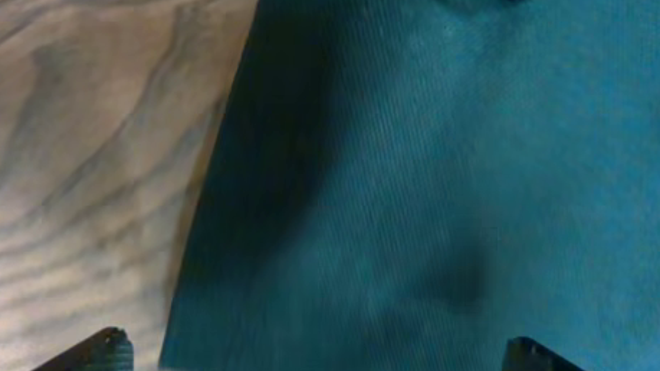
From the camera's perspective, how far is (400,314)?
116 mm

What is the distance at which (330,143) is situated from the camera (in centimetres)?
10.1

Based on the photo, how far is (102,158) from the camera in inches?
4.00

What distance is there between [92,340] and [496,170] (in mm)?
88

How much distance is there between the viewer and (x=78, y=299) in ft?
0.378

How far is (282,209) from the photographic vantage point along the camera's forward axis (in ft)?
0.349

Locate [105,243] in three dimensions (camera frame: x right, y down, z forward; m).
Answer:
(-0.053, 0.014, 0.109)

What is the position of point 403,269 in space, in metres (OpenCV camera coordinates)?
(0.018, 0.020, 0.112)

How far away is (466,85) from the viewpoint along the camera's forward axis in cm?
9.7

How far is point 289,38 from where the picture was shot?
9.3 cm

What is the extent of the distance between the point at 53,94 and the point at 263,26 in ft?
0.153

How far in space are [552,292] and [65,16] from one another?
0.124m

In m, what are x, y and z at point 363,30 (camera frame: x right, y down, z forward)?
(0.006, -0.030, 0.092)

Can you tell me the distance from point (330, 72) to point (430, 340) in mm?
71

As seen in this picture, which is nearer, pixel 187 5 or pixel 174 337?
pixel 187 5

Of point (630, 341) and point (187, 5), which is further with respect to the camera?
point (630, 341)

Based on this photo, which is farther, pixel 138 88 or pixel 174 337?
pixel 174 337

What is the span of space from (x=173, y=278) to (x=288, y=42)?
0.063m

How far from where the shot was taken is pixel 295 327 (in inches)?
4.62

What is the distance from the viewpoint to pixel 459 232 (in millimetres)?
109

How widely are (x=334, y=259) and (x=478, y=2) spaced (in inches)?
2.49
